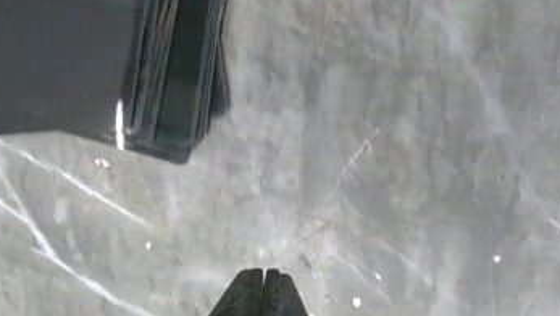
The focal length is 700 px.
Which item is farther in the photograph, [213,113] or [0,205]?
[0,205]

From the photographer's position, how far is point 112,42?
19.4 centimetres

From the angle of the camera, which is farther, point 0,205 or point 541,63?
point 0,205

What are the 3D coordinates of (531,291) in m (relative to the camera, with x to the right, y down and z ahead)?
(0.075, 0.040, 0.203)

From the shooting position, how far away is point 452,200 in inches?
7.90

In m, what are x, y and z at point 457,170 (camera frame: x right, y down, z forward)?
(0.051, 0.004, 0.198)

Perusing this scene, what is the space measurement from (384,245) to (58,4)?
0.115 m

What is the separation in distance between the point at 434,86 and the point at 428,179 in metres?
0.027

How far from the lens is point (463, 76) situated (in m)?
0.191

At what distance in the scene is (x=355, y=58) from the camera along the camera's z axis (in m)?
0.196

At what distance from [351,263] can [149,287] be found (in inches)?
2.65

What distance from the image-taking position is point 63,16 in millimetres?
195

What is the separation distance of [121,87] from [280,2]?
5.0 centimetres

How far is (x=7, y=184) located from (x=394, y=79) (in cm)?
12.8

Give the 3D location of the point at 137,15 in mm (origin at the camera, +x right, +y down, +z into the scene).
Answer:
(-38, -38, 191)

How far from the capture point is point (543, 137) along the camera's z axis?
7.53 inches

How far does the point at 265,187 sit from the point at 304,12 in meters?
0.053

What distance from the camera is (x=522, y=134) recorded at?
192mm

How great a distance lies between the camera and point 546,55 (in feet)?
0.609

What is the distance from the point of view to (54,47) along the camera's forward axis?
0.650ft

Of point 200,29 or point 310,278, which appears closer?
point 200,29
